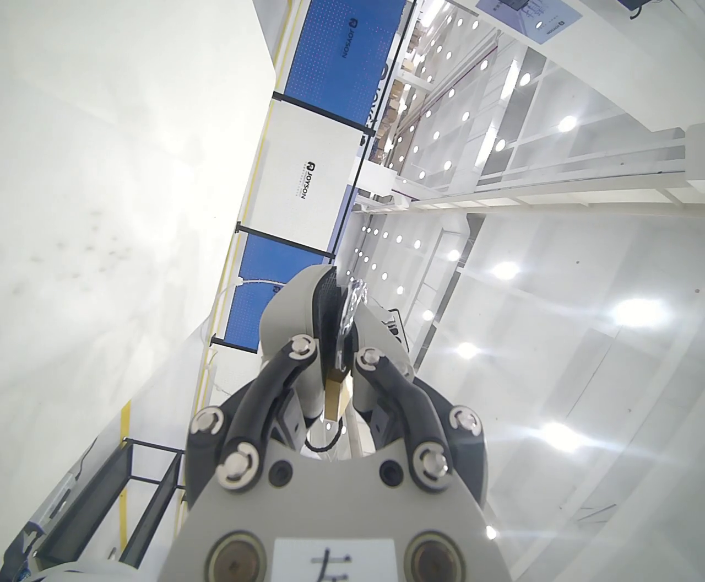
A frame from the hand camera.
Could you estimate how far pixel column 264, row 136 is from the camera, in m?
I'd estimate 2.91m.
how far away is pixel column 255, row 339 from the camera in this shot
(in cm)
380cm.
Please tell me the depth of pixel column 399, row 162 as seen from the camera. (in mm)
I'd say 9886mm.
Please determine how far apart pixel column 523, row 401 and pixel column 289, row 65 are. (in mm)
Roughly 7391mm in a straight line.
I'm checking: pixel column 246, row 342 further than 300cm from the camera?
yes
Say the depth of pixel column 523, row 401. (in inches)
Roughly 226in.
